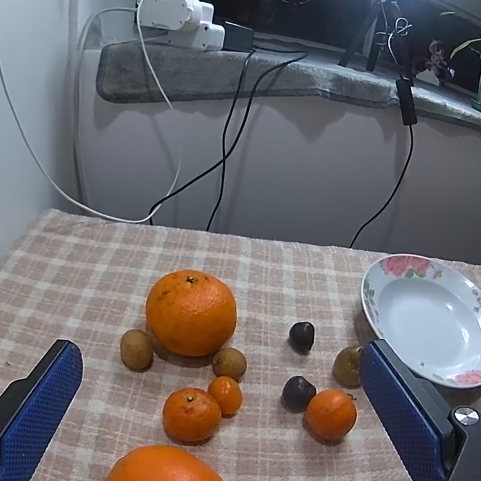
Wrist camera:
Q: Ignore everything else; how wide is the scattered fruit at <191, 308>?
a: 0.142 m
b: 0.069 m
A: b
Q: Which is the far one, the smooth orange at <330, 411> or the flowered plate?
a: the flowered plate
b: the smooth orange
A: a
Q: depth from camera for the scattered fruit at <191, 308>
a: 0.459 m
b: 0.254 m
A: b
